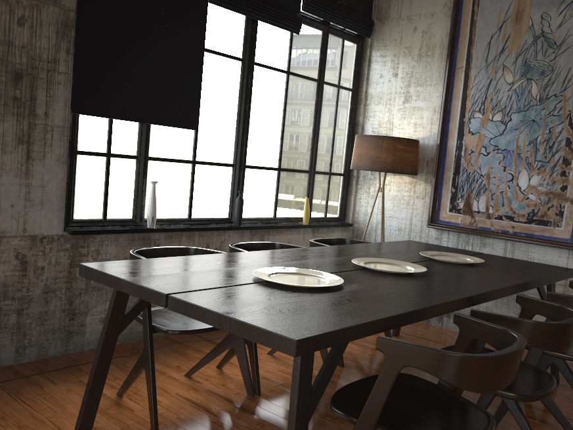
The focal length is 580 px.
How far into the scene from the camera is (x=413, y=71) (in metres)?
6.79

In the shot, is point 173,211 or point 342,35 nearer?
point 173,211

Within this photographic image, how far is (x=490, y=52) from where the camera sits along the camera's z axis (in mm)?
6117

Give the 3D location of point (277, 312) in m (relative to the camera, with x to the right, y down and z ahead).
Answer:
(-0.04, 0.43, 2.59)

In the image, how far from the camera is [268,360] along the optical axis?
4.90m

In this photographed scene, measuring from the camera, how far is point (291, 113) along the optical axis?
6373mm

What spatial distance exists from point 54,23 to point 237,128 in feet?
6.71

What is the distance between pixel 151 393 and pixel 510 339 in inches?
82.5

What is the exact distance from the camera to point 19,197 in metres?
4.18

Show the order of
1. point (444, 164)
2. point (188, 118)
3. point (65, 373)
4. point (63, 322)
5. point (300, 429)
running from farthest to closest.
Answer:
point (444, 164) > point (188, 118) > point (63, 322) > point (65, 373) > point (300, 429)

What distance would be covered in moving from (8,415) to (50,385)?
490mm

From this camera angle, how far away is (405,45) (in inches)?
270

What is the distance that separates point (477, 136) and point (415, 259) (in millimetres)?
2215

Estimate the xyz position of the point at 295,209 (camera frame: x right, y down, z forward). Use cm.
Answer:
(11, -6, 664)

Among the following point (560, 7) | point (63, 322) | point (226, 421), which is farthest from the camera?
point (560, 7)

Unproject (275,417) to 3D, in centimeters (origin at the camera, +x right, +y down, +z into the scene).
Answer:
(-7, 133, 381)

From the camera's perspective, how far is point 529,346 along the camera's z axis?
155 inches

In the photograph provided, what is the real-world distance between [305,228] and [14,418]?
3.83 m

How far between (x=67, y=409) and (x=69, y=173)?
1.79m

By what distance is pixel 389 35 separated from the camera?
700 cm

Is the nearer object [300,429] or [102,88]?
[300,429]

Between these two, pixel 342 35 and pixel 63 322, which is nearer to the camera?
pixel 63 322

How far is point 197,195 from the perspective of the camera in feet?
18.2
